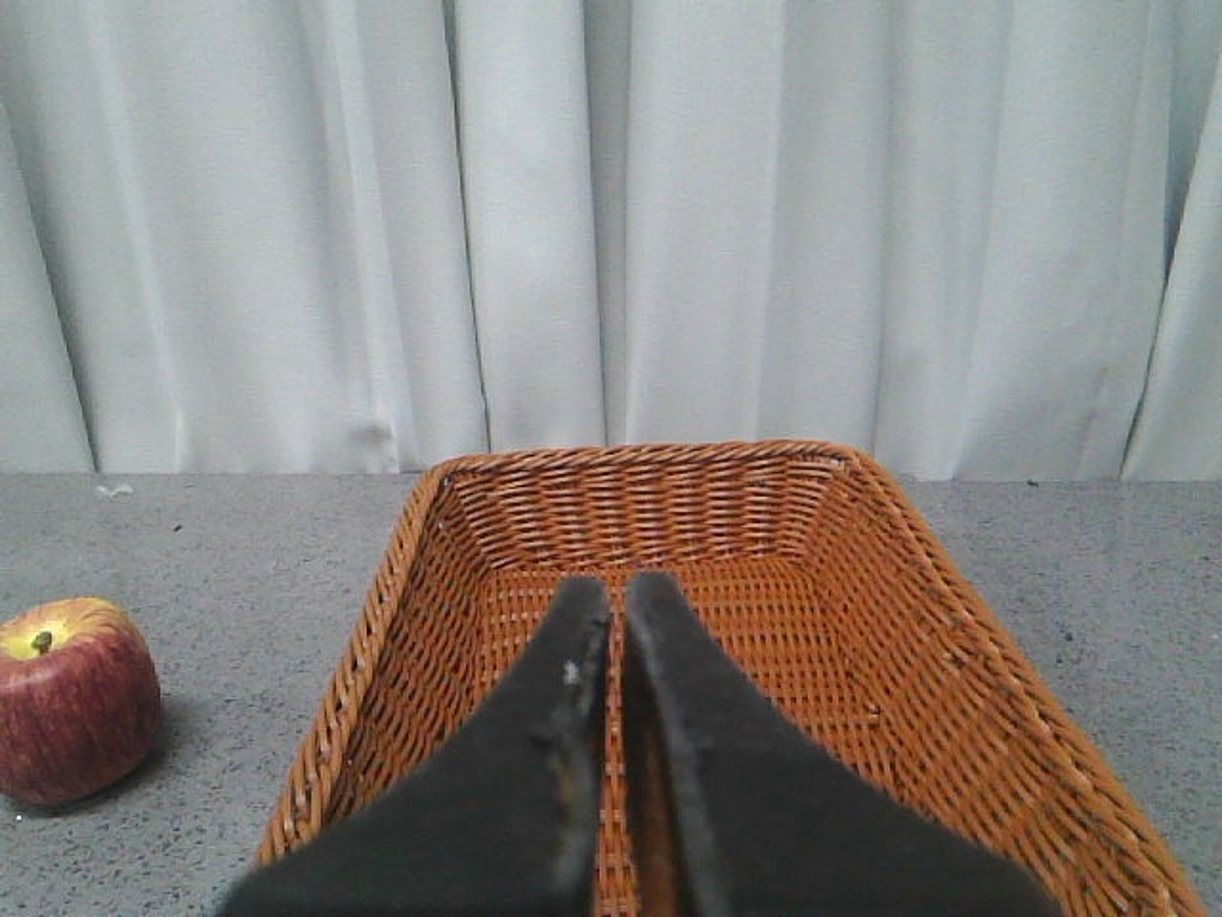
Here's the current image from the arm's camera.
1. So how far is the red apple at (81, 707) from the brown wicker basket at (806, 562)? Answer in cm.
33.3 centimeters
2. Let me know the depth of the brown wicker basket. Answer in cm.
49.7 centimeters
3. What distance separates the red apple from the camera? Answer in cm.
34.4 centimeters
